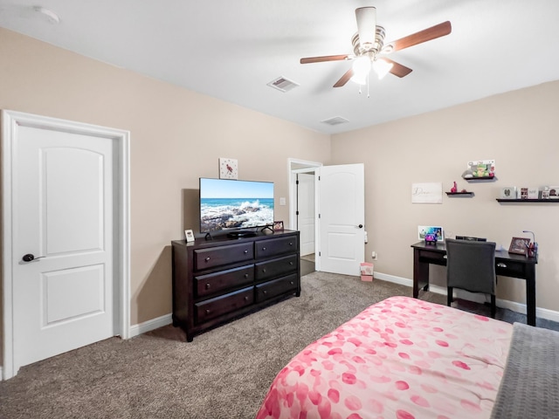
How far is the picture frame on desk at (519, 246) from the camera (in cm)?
286.0
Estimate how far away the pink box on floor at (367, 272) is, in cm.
419.9
